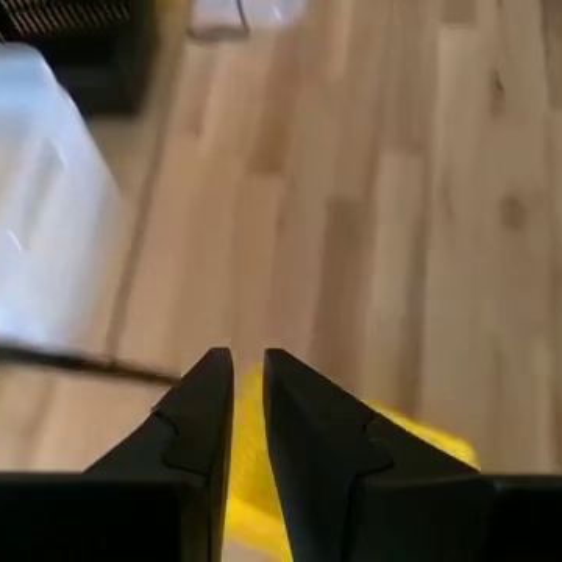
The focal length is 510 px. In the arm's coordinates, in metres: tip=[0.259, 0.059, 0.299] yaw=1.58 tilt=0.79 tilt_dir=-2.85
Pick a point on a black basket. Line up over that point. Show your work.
Black basket: pixel (92, 36)
Spot straight below the gripper: (335, 465)
Error right in the picture ≈ -0.151 m
Error up in the picture ≈ 0.317 m
Picture right, in the arm's axes = (cos(yaw), sin(yaw)) = (cos(1.58), sin(1.58)) = (-0.009, 1.000)
Picture up, in the arm's axes = (-sin(yaw), cos(yaw)) = (-1.000, -0.009)
Move = error right × picture right + error up × picture up = -0.151 × (-0.009, 1.000) + 0.317 × (-1.000, -0.009) = (-0.316, -0.154) m
Target = tip + move = (0.259, 0.059) + (-0.316, -0.154) = (-0.057, -0.095) m
Length of the move = √((-0.316)² + (-0.154)²) = 0.352 m
Lined up before moving (within 0.02 m)? 0.352 ≥ 0.02, so no
